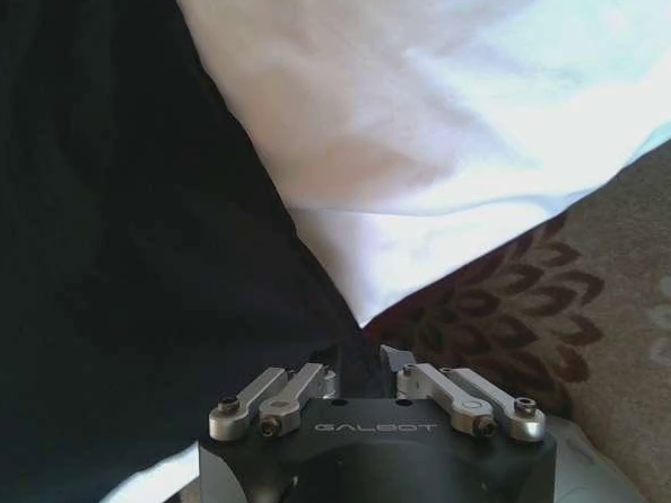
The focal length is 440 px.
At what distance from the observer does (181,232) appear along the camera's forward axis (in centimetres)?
25.1

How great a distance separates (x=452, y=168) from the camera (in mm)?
218

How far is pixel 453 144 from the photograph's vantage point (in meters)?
0.213

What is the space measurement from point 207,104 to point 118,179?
6.5 centimetres

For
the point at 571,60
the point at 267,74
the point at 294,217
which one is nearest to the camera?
the point at 571,60

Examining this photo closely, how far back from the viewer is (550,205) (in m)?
0.261

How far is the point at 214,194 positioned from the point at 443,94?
0.434 ft

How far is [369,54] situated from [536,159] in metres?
0.095

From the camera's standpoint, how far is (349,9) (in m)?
0.205

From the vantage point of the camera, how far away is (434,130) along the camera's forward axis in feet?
0.695

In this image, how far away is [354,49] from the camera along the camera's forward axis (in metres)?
0.209

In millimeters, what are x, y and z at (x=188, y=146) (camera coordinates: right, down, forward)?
(-82, -59, 247)

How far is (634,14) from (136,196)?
0.843 feet

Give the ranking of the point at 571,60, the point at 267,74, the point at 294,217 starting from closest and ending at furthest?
1. the point at 571,60
2. the point at 267,74
3. the point at 294,217

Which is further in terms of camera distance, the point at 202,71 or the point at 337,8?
the point at 202,71

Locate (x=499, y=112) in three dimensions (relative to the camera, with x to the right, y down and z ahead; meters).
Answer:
(0.076, -0.065, 0.206)

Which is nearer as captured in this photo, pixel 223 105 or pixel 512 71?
pixel 512 71

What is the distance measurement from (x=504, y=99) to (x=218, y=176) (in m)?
0.152

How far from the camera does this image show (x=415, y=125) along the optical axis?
0.699 ft

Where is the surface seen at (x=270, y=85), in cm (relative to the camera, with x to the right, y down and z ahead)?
(-3.3, -8.4, 22.4)

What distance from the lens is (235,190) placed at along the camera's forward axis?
24.9 cm

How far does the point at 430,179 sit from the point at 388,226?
0.117 feet

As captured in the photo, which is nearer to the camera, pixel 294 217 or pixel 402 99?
pixel 402 99
